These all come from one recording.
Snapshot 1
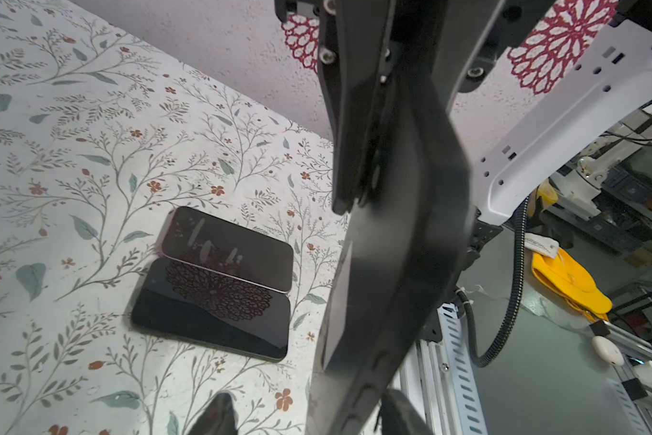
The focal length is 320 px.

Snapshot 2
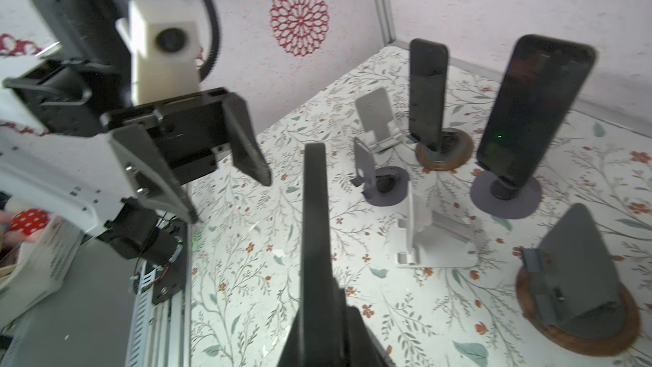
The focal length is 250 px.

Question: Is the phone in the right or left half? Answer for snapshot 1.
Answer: Left

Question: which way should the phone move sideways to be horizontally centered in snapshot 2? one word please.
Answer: Left

